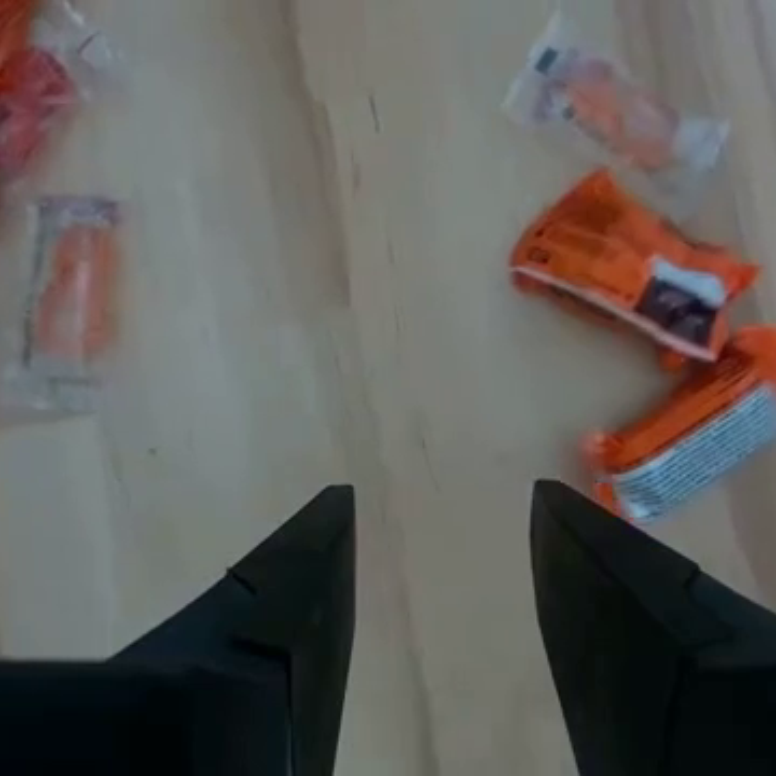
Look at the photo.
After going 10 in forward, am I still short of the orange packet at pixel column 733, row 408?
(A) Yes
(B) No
B
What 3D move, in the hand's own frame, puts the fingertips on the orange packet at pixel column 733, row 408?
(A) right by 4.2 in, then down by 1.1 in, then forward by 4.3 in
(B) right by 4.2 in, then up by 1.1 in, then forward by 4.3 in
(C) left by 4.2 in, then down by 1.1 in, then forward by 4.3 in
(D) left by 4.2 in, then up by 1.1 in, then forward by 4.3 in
A
